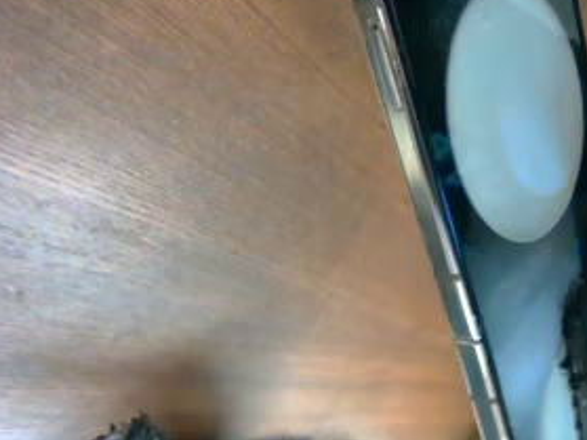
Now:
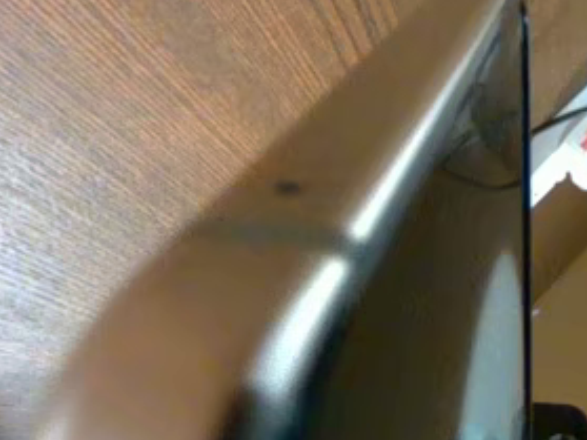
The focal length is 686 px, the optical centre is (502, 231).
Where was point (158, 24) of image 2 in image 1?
[295, 8]
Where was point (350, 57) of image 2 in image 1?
hidden
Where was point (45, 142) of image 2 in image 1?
[225, 121]
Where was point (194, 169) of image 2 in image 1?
[333, 130]
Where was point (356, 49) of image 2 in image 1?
hidden
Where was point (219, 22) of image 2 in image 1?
out of view
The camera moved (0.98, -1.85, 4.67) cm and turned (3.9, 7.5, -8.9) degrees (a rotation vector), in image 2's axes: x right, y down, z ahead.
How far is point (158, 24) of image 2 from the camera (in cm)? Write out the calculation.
In image 1: (295, 8)
Lens distortion: small
Without the rotation = (295, 8) rotated by (-3.9, -7.5, 8.9) degrees = (234, 13)
Disparity in x = 234 - 158 = 76 px
Pixels from centre = 234 - 502 = -268 px
Depth = (focal length * move right - pixels from centre * move ahead) / disparity = (686 * 0.98 - (-268) * 4.67) / 76 = (672.28 - (-1251.56)) / 76 = 1923.84 / 76 = 25.3 cm
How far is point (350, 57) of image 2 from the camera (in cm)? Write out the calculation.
In image 1: hidden, so can't triangulate
Depth by eye: about 33.9 cm
